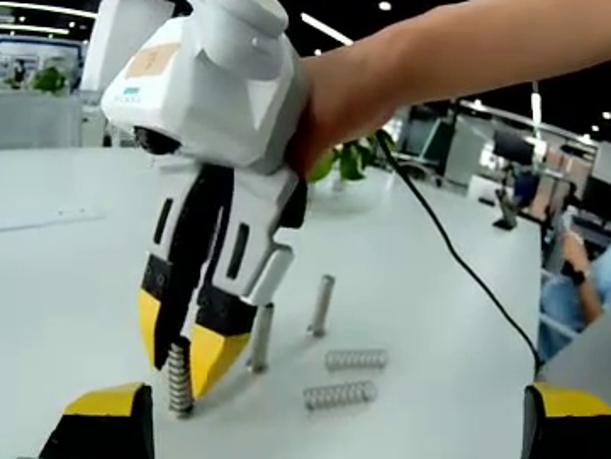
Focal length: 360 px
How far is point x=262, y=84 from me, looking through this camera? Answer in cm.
13.4
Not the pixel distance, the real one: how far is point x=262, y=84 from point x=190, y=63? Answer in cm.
3.1
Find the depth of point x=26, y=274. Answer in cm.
28.2
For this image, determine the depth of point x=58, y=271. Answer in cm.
30.7
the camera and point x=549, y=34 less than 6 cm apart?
No.
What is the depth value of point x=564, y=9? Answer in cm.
14.1
